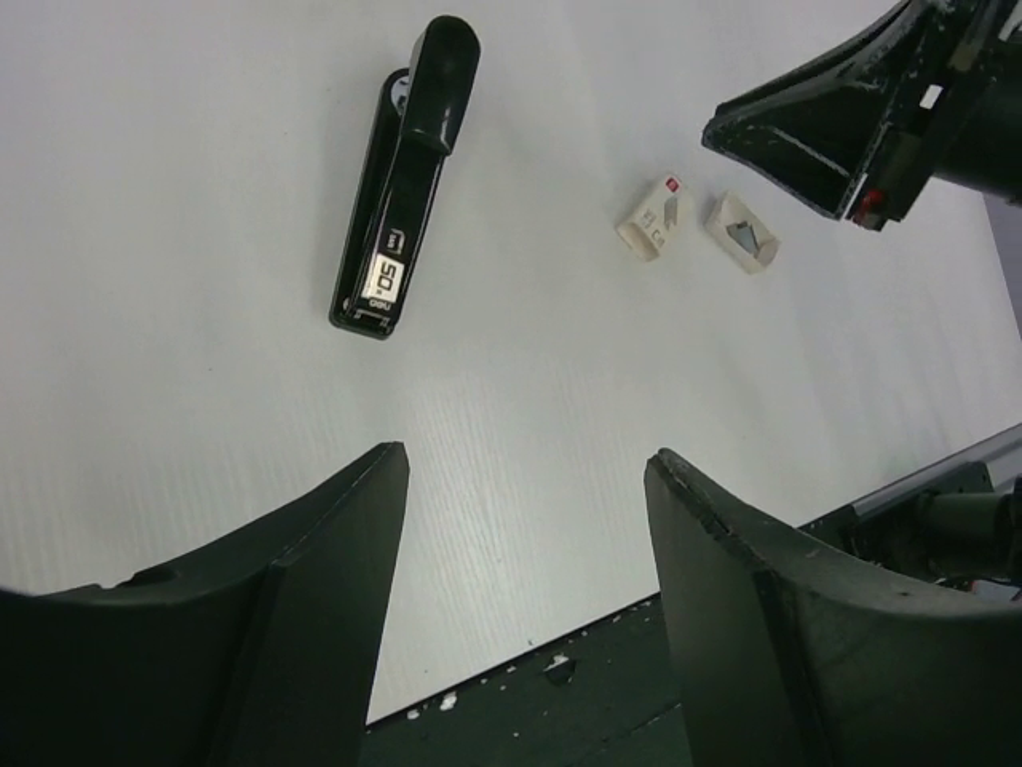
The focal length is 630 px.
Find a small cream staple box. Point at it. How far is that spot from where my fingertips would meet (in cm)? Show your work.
Where the fingertips would meet: pixel (523, 465), depth ≈ 14.9 cm
Small cream staple box: pixel (661, 214), depth ≈ 39.6 cm
Forward = object depth - fingertip depth = 39.6 - 14.9 = 24.7 cm
Right of the fingertips ≈ 9.0 cm
Down from the fingertips ≈ -12.7 cm
Total distance = √(forward² + right² + down²) = √(24.7² + 9.0² + (-12.7)²) = 29.2 cm
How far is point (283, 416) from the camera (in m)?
0.292
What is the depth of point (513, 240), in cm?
36.3
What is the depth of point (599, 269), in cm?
38.9
